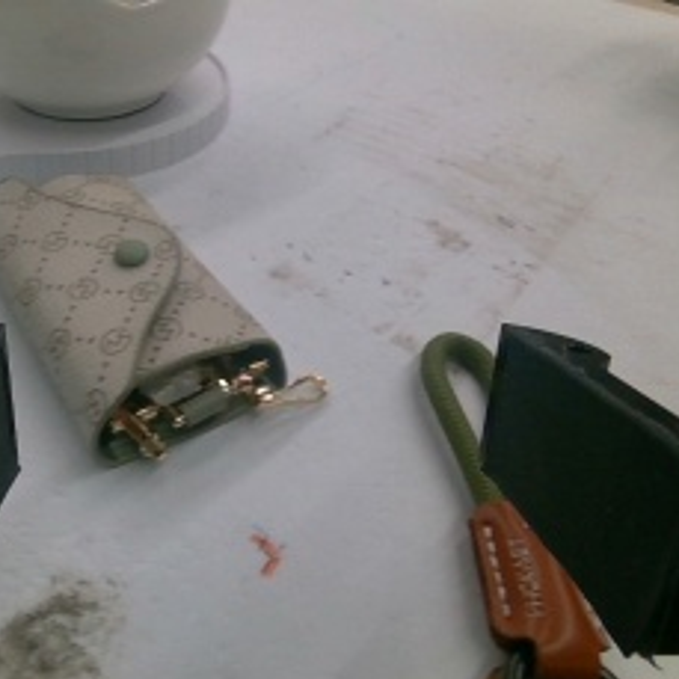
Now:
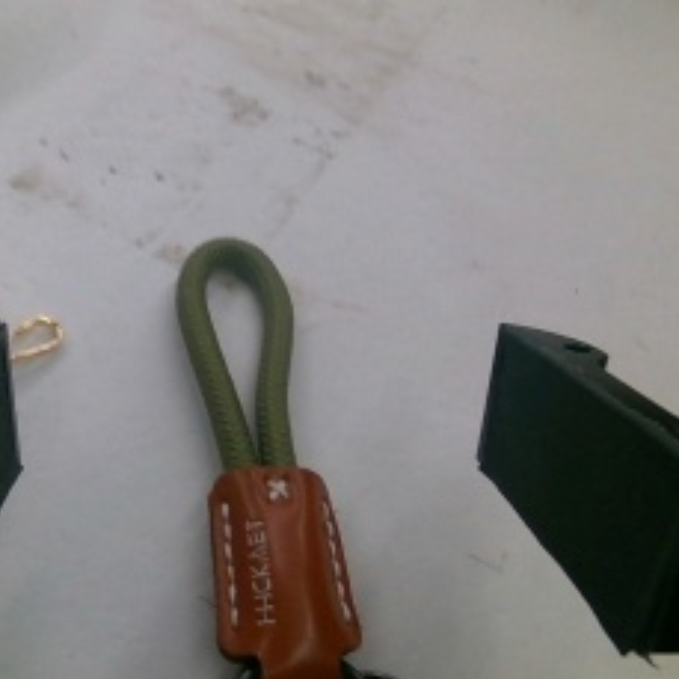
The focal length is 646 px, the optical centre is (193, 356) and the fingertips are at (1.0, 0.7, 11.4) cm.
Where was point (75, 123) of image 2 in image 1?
[313, 234]
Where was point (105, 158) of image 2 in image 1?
[340, 263]
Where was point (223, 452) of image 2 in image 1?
[475, 490]
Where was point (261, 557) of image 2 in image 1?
[525, 566]
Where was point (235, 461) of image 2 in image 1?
[488, 496]
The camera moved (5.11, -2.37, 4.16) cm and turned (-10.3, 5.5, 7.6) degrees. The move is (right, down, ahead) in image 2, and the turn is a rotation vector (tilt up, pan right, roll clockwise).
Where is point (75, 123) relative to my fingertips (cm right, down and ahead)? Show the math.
Same point in image 1: (313, 234)
Lens distortion: small
Without the rotation = (313, 234) rotated by (10.3, -5.5, -7.6) degrees = (229, 99)
Shift in x = 229 - 75 = 154 px
Pixels from centre = 229 - 193 = 36 px
Depth = (focal length · move right - pixels from centre · move ahead) / shift = (646 · 5.11 - 36 · 4.16) / 154 = (3301.06 - 149.76) / 154 = 3151.3 / 154 = 20.5 cm
Right of the camera = (x - centre x) · depth / focal length = (75 - 193) · 20.5 / 646 = -3.7 cm
Down from the camera = (y - centre y) · depth / focal length = (123 - 356) · 20.5 / 646 = -7.4 cm
Offset = (right, down, depth) - fingertips = (-3.7, -7.4, 20.5) - (1.0, 0.7, 11.4) = (-4.7, -8.1, 9.1) cm
Would the fingertips close on that exact spot? no
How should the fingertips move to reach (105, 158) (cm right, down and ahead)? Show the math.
Same point in image 1: (340, 263)
Lens distortion: small
Without the rotation = (340, 263) rotated by (10.3, -5.5, -7.6) degrees = (259, 127)
Shift in x = 259 - 105 = 154 px
Pixels from centre = 259 - 193 = 66 px
Depth = (focal length · move right - pixels from centre · move ahead) / shift = (646 · 5.11 - 66 · 4.16) / 154 = (3301.06 - 274.56) / 154 = 3026.5 / 154 = 19.7 cm
Right of the camera = (x - centre x) · depth / focal length = (105 - 193) · 19.7 / 646 = -2.7 cm
Down from the camera = (y - centre y) · depth / focal length = (158 - 356) · 19.7 / 646 = -6.0 cm
Offset = (right, down, depth) - fingertips = (-2.7, -6.0, 19.7) - (1.0, 0.7, 11.4) = (-3.7, -6.7, 8.3) cm
Would the fingertips close on that exact spot? no
